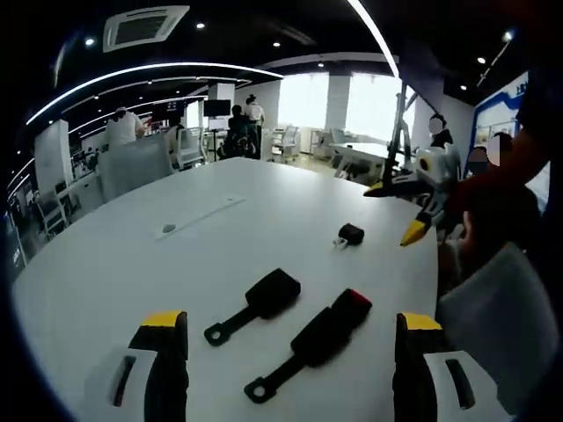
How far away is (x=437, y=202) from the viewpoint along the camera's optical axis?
24.1 centimetres

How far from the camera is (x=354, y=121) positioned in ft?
13.76

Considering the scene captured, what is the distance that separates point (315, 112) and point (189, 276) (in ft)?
18.54

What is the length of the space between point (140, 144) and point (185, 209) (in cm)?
65.3

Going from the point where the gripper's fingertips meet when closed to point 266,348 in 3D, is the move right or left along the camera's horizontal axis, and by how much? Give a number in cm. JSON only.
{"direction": "left", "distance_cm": 3.3}

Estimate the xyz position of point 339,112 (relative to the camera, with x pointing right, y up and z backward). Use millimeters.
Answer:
(1394, 3046, -4325)

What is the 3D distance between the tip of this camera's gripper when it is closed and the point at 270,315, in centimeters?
15.1

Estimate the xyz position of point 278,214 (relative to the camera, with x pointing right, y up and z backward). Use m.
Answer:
(-0.028, 0.024, -0.493)

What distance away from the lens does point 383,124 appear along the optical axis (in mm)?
3751

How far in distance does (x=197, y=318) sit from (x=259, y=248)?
0.19 metres

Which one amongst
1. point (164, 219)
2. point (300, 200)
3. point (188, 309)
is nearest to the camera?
point (188, 309)

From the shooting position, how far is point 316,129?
4.95 metres

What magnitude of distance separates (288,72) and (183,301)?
6.54 m

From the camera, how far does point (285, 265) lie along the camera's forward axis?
0.34m

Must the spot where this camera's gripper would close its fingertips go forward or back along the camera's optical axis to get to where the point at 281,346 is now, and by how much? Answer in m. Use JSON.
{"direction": "forward", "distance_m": 0.088}

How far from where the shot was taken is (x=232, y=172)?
0.82m

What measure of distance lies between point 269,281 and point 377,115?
5042 millimetres

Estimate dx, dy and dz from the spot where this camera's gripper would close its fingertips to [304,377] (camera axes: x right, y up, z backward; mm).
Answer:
(15, -125, -51)

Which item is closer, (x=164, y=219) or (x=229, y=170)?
(x=164, y=219)

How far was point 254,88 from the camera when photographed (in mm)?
5404

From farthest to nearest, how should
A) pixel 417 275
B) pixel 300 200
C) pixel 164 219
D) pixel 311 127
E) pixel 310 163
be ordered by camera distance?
pixel 311 127
pixel 310 163
pixel 300 200
pixel 164 219
pixel 417 275

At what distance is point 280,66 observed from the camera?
14.587ft

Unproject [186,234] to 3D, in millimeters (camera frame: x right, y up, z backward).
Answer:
(-246, -25, -396)

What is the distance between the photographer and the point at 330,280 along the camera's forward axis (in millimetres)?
306

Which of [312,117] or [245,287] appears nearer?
[245,287]

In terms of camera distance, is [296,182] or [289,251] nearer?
[289,251]

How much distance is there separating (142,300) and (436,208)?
1.727ft
